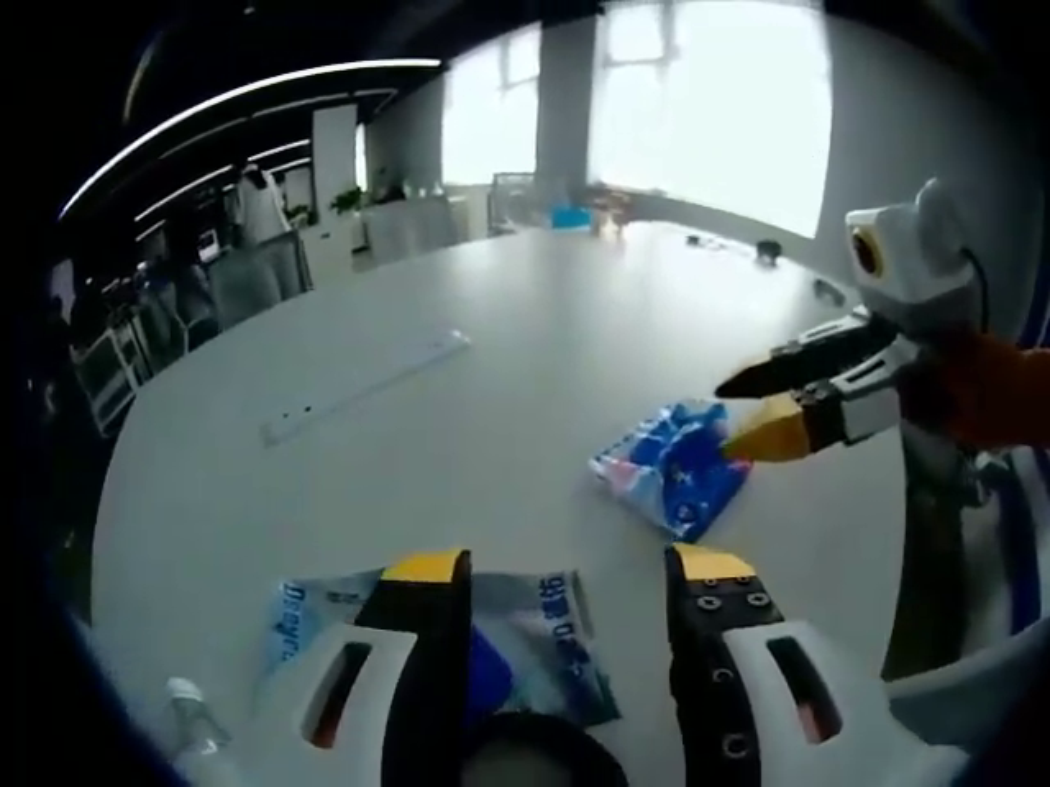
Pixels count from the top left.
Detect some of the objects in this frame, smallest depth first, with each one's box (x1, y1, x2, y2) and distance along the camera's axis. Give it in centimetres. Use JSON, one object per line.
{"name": "blue snack bag", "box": [589, 400, 750, 541], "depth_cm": 27.2}
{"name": "white plastic strip", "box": [261, 330, 471, 446], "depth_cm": 31.9}
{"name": "small black object", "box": [812, 279, 847, 307], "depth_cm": 85.8}
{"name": "small black object", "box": [756, 239, 783, 267], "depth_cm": 116.3}
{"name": "mesh office chair", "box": [489, 172, 550, 236], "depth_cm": 162.5}
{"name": "green potted plant", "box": [330, 187, 364, 215], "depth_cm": 240.8}
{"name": "green potted plant", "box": [285, 205, 317, 228], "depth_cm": 341.4}

